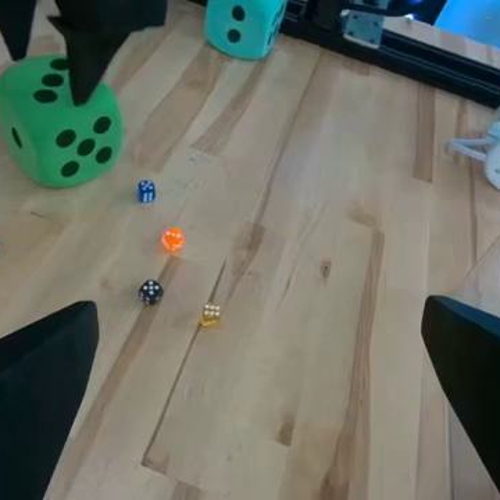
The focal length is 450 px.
- Seen from the camera, does reaching the orange die seen at (172, 236) from its right put the hand between the fist-sized green die seen at (61, 136) and the orange die seen at (172, 236)?
(A) yes
(B) no
- (B) no
- Sliding the orange die seen at (172, 236) toward the fist-sized green die seen at (61, 136)? Push it left or right, as the camera sees it?
(A) left
(B) right
- (A) left
- If the image were displayed upside down on a monitor, which of the fist-sized green die seen at (61, 136) or the orange die seen at (172, 236) would a viewer see further down the screen?
(A) the fist-sized green die
(B) the orange die
- (A) the fist-sized green die
- If the photo is revealed on screen with an upward wipe, which of the orange die seen at (172, 236) or the fist-sized green die seen at (61, 136) shows up first?
(A) the fist-sized green die
(B) the orange die
- (B) the orange die
